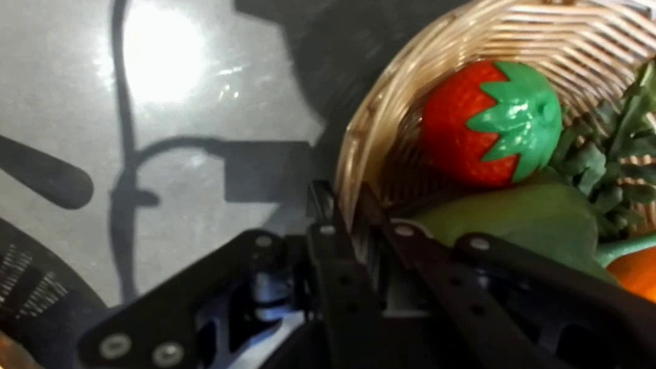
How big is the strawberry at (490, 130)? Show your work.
Real size: about 4.7 cm
Edges: (489, 187), (493, 62)
Size in pixels = sqrt((493 - 489)^2 + (187 - 62)^2) = 125 px
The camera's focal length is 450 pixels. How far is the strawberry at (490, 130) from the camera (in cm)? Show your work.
Distance = focal length * real size / size in pixels = 450 * 4.7 / 125 = 16.9 cm
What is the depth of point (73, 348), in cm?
23.7
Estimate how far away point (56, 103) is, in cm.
19.6
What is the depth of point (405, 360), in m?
0.08
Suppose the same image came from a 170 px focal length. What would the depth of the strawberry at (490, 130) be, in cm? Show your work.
Distance = focal length * real size / size in pixels = 170 * 4.7 / 125 = 6.4 cm
